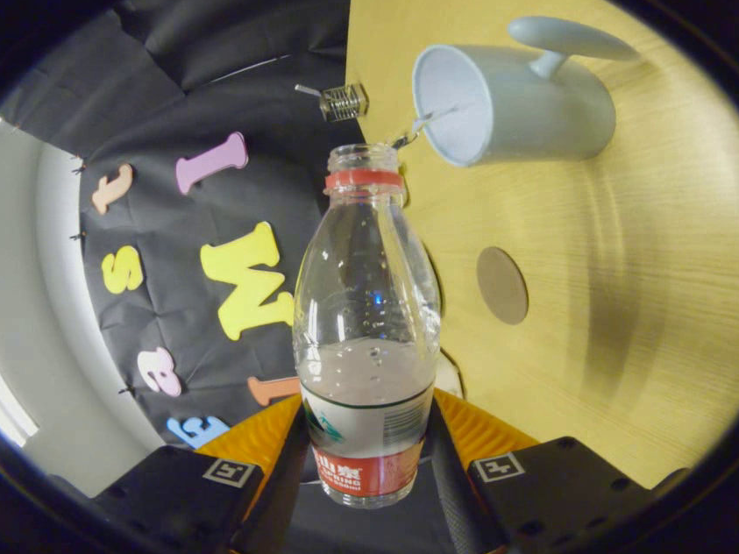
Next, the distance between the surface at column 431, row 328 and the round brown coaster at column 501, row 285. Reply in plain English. Close to 23.8 cm.
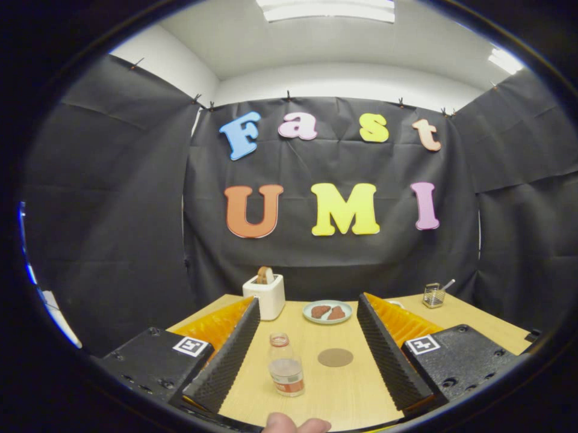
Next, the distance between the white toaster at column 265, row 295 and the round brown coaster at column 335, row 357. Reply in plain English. Close to 34.6 cm.
